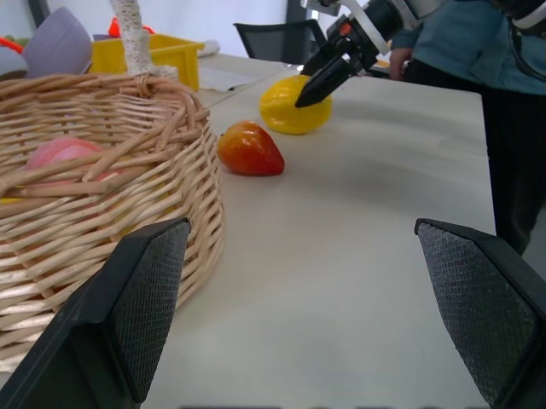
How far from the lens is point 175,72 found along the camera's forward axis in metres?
0.265

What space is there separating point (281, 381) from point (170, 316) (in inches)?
4.12

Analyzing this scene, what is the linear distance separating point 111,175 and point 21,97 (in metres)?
0.180

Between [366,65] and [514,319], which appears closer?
[514,319]

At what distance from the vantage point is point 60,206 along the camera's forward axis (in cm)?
13.1

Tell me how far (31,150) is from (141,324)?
26.3 cm

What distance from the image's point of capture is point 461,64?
0.866 m

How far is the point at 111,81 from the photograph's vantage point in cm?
26.2

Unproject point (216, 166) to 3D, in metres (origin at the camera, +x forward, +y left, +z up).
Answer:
(0.226, 0.038, 0.026)

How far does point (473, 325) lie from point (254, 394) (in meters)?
0.122

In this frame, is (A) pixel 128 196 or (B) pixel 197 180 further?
(B) pixel 197 180

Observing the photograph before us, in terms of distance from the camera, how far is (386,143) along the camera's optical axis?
0.420 metres

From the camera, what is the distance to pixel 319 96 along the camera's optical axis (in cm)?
38.0

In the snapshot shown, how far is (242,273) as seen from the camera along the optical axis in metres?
0.229

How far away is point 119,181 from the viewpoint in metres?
0.140

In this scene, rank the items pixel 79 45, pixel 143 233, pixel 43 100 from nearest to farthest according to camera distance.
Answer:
pixel 143 233
pixel 43 100
pixel 79 45

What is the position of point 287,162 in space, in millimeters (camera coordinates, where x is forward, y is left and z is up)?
(367, -16, 47)

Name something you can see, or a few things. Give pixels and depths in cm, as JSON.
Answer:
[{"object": "basket wall", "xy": [102, 213], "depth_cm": 14.1}, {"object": "star fruit", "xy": [286, 111], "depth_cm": 40.8}, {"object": "person", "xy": [460, 42], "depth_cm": 85.4}]
